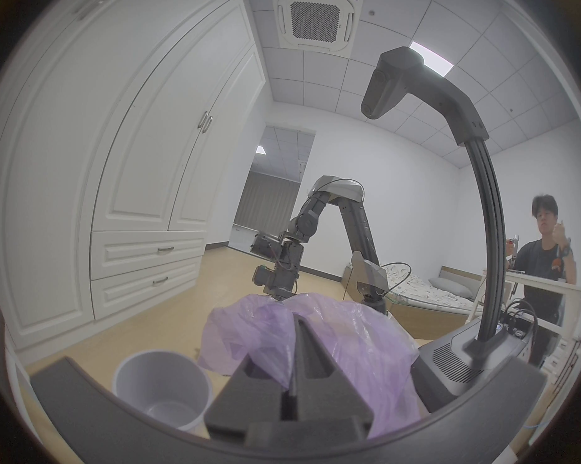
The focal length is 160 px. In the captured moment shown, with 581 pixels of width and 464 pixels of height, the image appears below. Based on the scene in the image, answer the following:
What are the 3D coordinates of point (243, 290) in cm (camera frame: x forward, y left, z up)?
(134.1, 41.4, -51.0)

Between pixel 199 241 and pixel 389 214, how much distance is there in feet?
9.018

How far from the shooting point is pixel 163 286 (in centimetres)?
74.3

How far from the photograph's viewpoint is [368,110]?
0.194 meters

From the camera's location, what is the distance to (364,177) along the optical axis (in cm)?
250.1

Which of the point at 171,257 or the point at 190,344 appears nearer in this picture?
the point at 190,344

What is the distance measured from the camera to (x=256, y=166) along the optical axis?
5.750 meters

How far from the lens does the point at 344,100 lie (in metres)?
2.112

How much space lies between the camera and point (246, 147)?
7.700ft

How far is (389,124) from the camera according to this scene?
2253 millimetres

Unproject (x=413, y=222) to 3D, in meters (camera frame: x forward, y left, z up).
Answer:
(2.448, -2.180, 0.164)

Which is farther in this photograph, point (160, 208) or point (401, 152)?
point (401, 152)

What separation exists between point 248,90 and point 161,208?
3.288 ft

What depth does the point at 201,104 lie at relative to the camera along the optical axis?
1.995ft

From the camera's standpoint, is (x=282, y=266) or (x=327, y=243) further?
(x=327, y=243)

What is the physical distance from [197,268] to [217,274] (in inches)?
17.36

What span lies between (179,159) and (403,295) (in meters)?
1.817

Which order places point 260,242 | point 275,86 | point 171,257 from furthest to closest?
point 275,86, point 171,257, point 260,242

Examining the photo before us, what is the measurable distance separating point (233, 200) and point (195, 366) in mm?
2523

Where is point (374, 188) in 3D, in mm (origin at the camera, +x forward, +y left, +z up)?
(2492, -1411, 736)

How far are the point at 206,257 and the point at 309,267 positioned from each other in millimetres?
1574

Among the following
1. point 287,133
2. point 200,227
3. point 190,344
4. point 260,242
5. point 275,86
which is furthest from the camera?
point 287,133

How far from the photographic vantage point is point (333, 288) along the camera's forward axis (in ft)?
7.159
